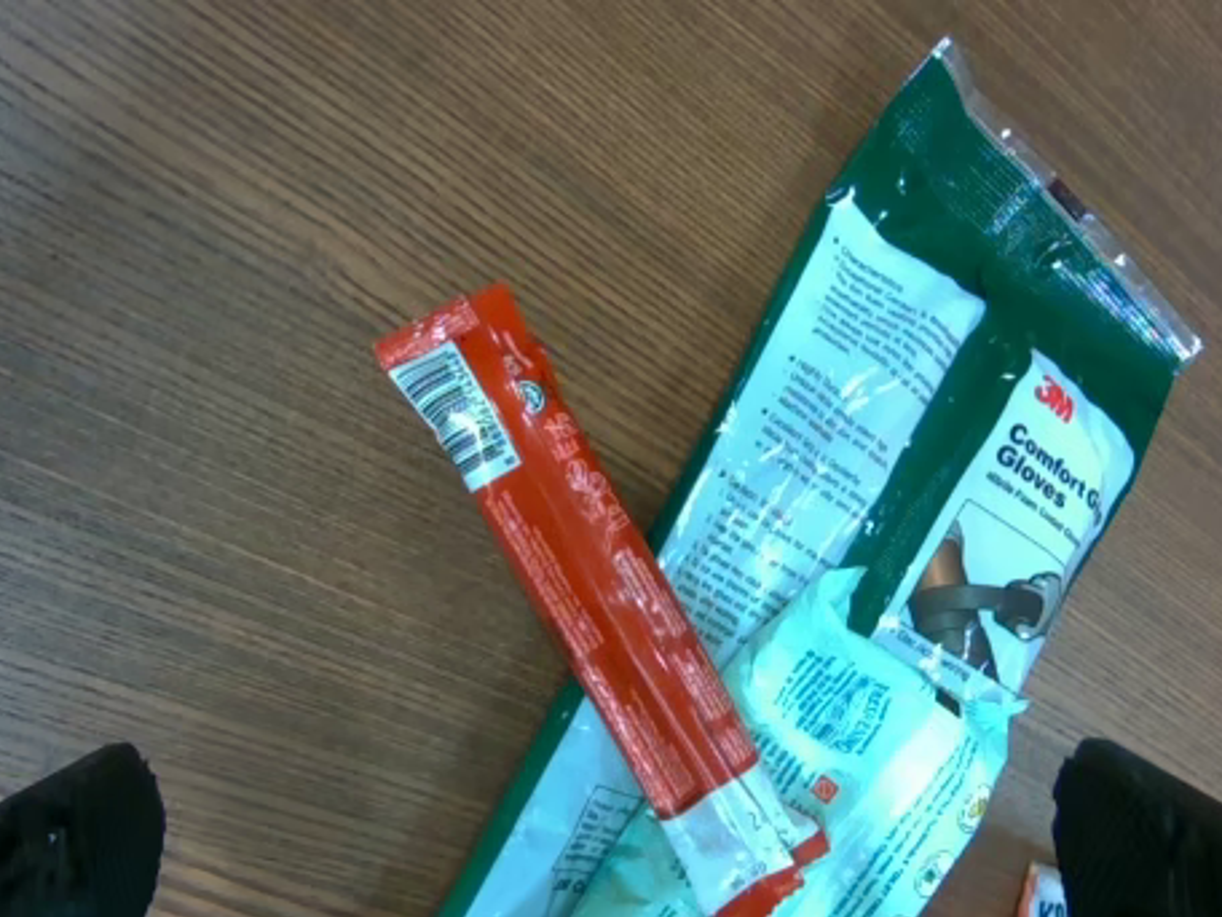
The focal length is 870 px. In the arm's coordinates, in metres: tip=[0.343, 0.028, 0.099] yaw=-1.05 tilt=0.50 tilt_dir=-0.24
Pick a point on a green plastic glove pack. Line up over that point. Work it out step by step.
Green plastic glove pack: at (912, 467)
Spot straight below the gripper: (435, 584)
Offset right in the image: about 0.123 m
Offset up in the image: about 0.025 m
Image right, in the arm's axes = (cos(yaw), sin(yaw)) = (cos(-1.05), sin(-1.05)) = (0.498, -0.867)
Image up, in the arm's axes = (-sin(yaw), cos(yaw)) = (0.867, 0.498)
Move = offset right * image right + offset up * image up = 0.123 * (0.498, -0.867) + 0.025 * (0.867, 0.498) = (0.083, -0.094) m
Goal = tip + move = (0.343, 0.028) + (0.083, -0.094) = (0.426, -0.066) m
Length of the move = sqrt(0.083^2 + (-0.094)^2) = 0.125 m
Lined up already (within 0.02 m)? 0.125 >= 0.02, so no
